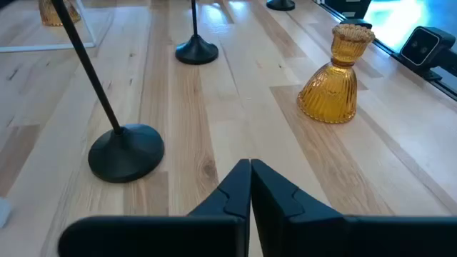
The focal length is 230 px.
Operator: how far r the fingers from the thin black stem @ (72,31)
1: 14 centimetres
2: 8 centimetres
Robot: 1
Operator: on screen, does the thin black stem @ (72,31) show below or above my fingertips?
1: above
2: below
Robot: 1
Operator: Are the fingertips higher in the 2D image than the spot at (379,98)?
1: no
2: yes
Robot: 1
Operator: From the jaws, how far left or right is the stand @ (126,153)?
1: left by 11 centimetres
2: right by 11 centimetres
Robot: 1
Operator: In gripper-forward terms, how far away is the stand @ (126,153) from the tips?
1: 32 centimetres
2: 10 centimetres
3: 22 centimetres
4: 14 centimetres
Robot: 2
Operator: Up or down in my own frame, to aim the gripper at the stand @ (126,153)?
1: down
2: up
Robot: 1
